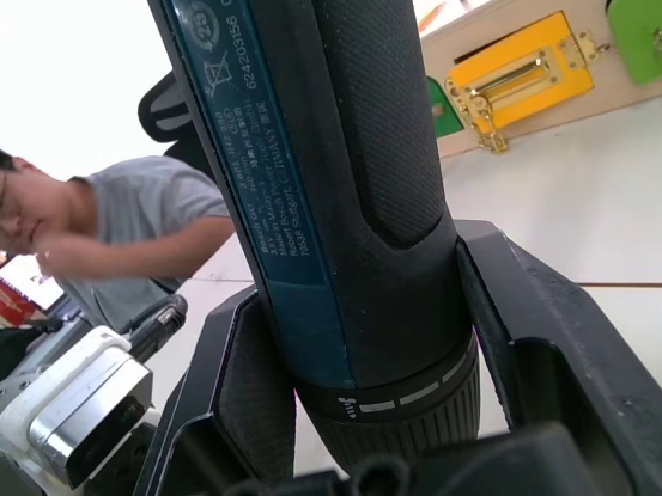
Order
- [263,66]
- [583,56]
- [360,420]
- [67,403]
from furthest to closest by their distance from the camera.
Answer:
[583,56]
[67,403]
[360,420]
[263,66]

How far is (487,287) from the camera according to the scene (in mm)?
64

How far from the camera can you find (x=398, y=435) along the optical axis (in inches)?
3.20

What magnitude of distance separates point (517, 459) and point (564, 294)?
1.04 inches

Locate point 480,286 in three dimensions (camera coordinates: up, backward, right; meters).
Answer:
(-0.005, -0.066, 0.021)

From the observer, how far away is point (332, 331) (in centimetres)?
7.0

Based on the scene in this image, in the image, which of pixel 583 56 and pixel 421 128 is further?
pixel 583 56

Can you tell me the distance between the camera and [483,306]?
6.3 centimetres

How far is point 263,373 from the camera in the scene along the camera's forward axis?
0.248 feet

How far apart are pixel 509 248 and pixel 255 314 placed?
42 millimetres

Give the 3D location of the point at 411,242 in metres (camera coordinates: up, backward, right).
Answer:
(0.001, -0.068, 0.012)

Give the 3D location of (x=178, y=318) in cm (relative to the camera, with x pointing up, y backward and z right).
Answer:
(-3.0, -20.0, -6.5)

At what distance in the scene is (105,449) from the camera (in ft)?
0.56

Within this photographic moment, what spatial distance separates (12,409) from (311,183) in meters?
0.15

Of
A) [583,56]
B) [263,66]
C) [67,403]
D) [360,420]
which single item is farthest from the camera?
[583,56]

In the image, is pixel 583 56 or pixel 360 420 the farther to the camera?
pixel 583 56

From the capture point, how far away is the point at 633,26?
0.31 metres

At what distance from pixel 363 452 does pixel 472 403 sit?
0.89 inches

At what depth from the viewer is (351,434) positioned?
0.271 ft

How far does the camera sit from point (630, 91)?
341mm

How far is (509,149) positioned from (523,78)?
0.06m

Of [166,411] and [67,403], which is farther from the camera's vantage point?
[67,403]
